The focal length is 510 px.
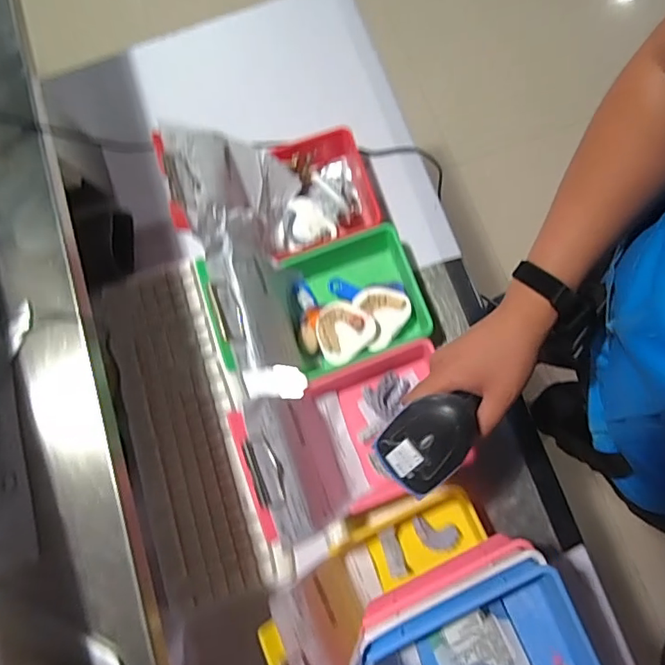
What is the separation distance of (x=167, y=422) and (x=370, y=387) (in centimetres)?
26.1

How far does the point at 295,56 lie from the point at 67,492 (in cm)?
74.3

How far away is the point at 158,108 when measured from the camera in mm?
913

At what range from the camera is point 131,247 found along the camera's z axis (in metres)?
0.763

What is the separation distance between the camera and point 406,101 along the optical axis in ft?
5.374

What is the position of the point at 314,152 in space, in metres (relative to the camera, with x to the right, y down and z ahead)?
(-0.021, -0.254, 0.700)

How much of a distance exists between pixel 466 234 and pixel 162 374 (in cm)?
114.6

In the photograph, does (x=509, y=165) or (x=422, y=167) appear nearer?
(x=422, y=167)

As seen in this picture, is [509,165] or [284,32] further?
[509,165]

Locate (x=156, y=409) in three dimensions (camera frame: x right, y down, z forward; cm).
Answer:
(-21.7, 9.3, 68.4)

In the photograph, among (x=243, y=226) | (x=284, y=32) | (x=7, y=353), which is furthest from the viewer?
(x=284, y=32)

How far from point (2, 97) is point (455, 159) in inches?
49.10

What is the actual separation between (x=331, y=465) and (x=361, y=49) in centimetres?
68.5

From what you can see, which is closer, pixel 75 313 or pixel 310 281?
pixel 75 313

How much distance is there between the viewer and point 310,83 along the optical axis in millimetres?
904

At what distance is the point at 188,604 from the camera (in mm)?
631

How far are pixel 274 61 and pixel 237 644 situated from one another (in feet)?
2.817

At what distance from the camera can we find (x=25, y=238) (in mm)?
516

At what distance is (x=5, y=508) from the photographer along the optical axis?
466 mm

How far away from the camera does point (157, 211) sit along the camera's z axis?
0.770m

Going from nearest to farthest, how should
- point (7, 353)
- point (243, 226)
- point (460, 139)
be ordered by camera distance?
point (7, 353)
point (243, 226)
point (460, 139)

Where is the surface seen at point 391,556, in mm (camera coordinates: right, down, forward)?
(73, 257, 612)

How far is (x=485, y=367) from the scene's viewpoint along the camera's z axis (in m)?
0.439
